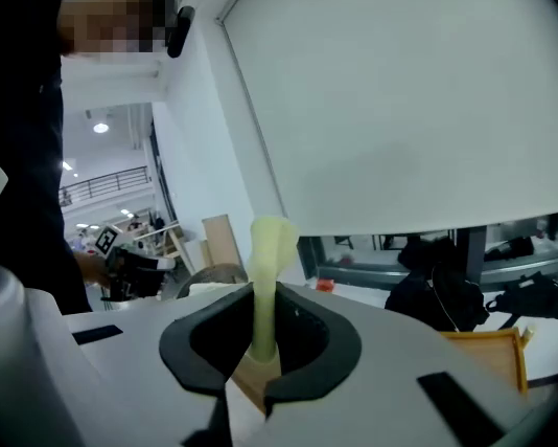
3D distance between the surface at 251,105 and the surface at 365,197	830 millimetres
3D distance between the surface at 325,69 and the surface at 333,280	1111 millimetres
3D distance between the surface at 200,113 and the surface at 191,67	448 millimetres
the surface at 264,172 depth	860 millimetres
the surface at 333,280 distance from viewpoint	964 millimetres
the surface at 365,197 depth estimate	595 millimetres
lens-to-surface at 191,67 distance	759 millimetres
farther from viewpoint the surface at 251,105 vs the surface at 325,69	The surface at 251,105
